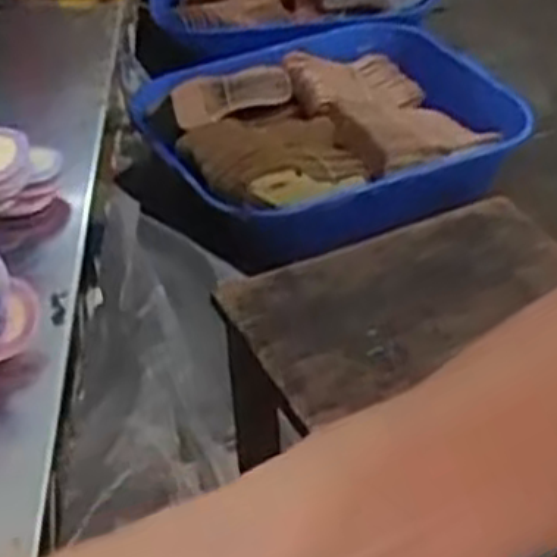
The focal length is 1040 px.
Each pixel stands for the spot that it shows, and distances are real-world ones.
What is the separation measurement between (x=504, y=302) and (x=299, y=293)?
7.22 inches

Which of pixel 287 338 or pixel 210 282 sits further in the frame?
pixel 210 282

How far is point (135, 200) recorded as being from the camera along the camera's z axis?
147.8cm

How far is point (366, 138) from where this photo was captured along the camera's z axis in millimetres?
1744

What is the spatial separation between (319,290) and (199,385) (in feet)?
1.593

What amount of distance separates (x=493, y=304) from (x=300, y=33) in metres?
1.102

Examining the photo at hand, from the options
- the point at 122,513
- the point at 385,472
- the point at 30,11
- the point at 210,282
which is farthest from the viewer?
the point at 210,282

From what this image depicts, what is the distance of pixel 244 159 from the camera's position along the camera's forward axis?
5.256 feet

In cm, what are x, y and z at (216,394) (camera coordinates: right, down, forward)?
(-8.2, 15.6, 140.6)

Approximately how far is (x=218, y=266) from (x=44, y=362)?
98.5 cm

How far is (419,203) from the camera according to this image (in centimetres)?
164.2

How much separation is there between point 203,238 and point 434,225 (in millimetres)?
565

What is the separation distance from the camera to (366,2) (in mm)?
1963

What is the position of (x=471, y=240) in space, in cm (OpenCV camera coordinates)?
(18.3, -3.6, 97.9)

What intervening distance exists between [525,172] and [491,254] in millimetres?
850

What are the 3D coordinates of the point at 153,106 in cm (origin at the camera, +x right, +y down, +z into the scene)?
(-19.7, -27.2, 166.5)

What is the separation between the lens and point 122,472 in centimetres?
115.0

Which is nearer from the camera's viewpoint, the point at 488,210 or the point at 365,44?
the point at 488,210

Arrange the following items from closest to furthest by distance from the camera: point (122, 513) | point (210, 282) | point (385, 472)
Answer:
1. point (385, 472)
2. point (122, 513)
3. point (210, 282)

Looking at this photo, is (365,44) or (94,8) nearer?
(94,8)

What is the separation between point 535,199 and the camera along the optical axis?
1765 mm

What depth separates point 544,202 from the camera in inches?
69.44

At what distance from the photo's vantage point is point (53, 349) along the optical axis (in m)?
0.515
